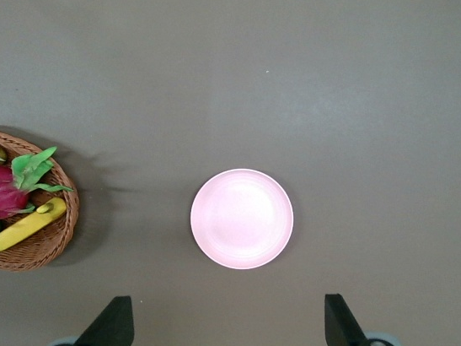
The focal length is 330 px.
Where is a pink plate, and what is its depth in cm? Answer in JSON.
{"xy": [242, 214], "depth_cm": 64.1}
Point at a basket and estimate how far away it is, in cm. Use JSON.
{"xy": [45, 245], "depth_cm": 62.7}
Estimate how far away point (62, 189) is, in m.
0.565
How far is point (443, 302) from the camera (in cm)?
66.5
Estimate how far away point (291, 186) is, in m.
0.641
